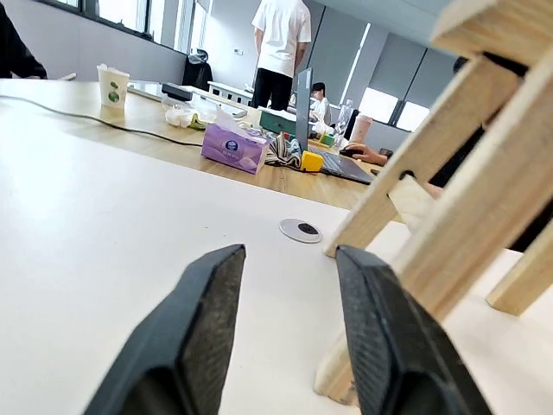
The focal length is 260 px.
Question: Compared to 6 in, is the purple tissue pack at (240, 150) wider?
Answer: nope

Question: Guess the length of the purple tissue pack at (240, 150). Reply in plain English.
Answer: I make the purple tissue pack at (240, 150) about 4.8 in.

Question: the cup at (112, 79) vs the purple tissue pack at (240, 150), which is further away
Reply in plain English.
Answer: The cup is more distant.

